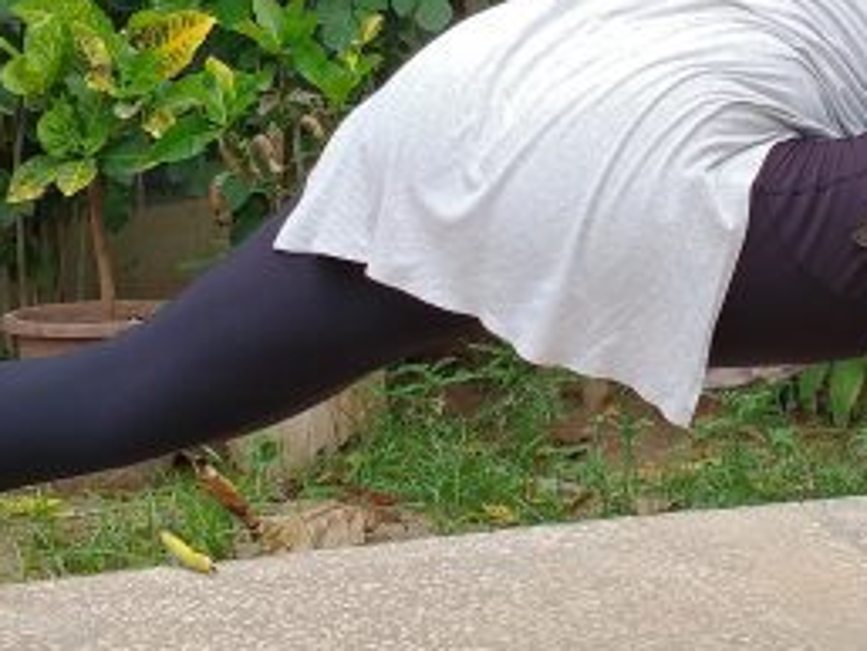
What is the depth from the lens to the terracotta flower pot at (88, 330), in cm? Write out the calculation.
Edge pixels: (0, 326), (159, 306)
Real size parallel to the image plane ≈ 30.9 cm
Size in the image = √((159 − 0)² + (326 − 306)²) = 160 px
Focal length ≈ 2810 px
Depth = focal length × real size ÷ size in the image = 2810 × 30.9 ÷ 160 = 542.7 cm
